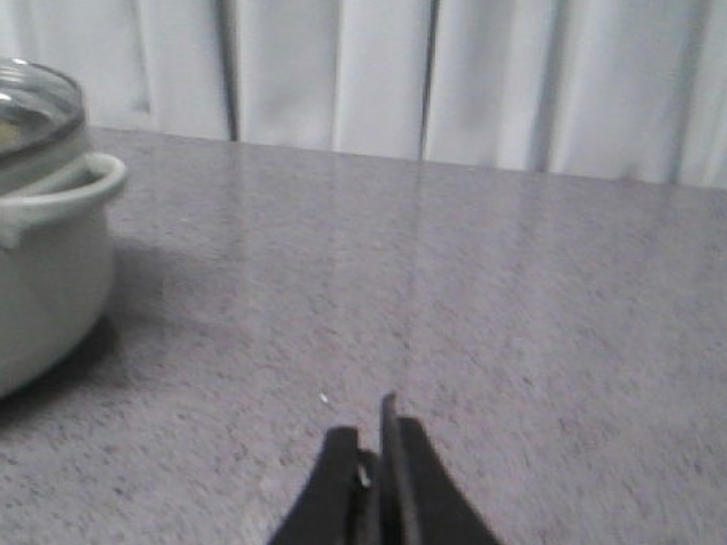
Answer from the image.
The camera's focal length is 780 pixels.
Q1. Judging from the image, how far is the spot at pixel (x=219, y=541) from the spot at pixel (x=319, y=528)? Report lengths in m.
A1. Around 0.28 m, point to point.

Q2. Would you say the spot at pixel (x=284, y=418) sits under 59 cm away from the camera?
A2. yes

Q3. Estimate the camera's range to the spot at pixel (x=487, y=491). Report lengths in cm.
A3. Its depth is about 37 cm.

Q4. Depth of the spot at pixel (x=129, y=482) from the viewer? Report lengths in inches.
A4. Close to 15 in.

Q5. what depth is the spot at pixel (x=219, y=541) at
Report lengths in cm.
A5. It's about 34 cm away.

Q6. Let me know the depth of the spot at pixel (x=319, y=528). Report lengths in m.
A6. It's 0.08 m away.

